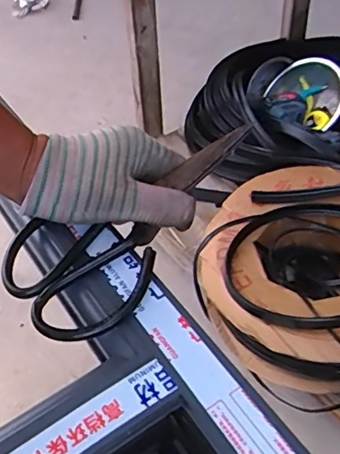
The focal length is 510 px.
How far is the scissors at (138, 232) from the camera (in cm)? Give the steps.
Opposite edges: (14, 237), (248, 132)
True size parallel to the image plane ~ 19.3 cm
Size in the image = sqrt((248 - 14)**2 + (237 - 132)**2) = 256 px
Depth = focal length * true size / size in the image = 510 * 19.3 / 256 = 38.4 cm
